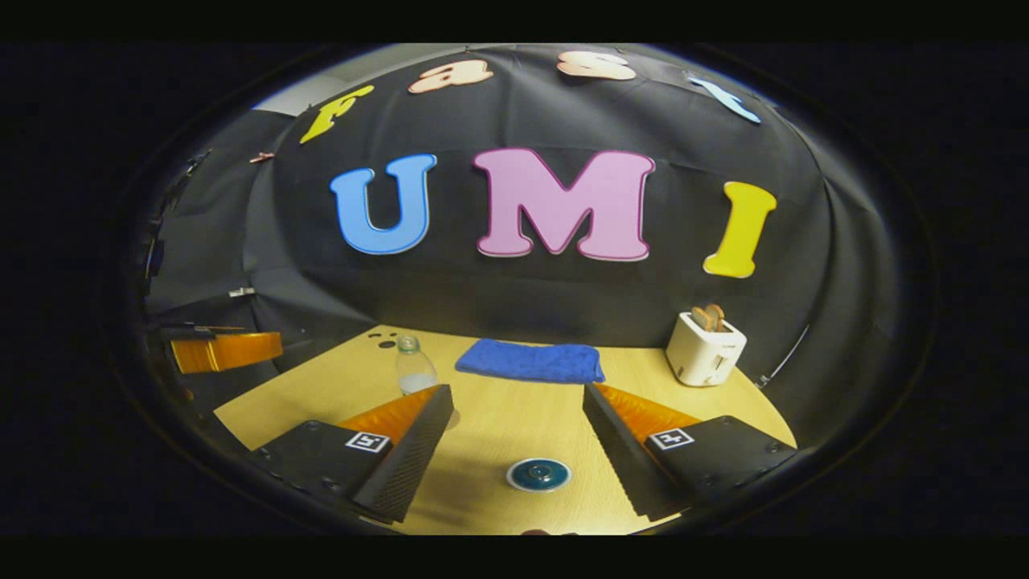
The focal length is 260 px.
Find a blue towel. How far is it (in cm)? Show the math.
Position in the image: (566, 363)
Edges: (461, 357), (600, 365)
Span in the image = √((600 − 461)² + (365 − 357)²) = 139 px
Real span ≈ 36.0 cm
Distance from the camera = focal length × real span ÷ span in the image = 260 × 36.0 ÷ 139 = 67.3 cm
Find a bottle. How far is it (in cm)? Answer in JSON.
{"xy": [416, 371], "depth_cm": 34.1}
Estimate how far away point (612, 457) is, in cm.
8.8
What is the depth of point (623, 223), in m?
0.52
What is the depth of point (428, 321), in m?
0.76
